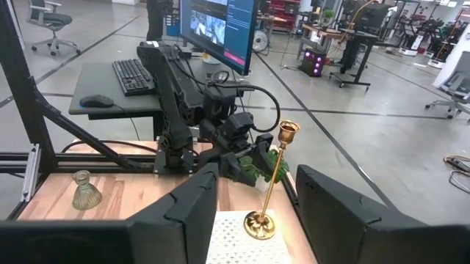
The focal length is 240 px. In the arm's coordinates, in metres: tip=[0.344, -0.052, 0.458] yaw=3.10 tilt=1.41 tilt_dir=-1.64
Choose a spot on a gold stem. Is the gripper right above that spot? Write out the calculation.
Gold stem: at (281, 147)
Spot straight below the gripper: below the image
Error right in the image ≈ 0.081 m
Error up in the image ≈ 0.226 m
Image right, in the arm's axes = (cos(yaw), sin(yaw)) = (cos(3.10), sin(3.10)) = (-0.999, 0.042)
Image up, in the arm's axes = (-sin(yaw), cos(yaw)) = (-0.042, -0.999)
Move = error right · image right + error up · image up = 0.081 · (-0.999, 0.042) + 0.226 · (-0.042, -0.999) = (-0.090, -0.222) m
New position = tip + move = (0.344, -0.052) + (-0.090, -0.222) = (0.254, -0.274) m
Distance to move = √((-0.090)² + (-0.222)²) = 0.240 m
Lined up (within 0.02 m)? 0.240 ≥ 0.02, so no
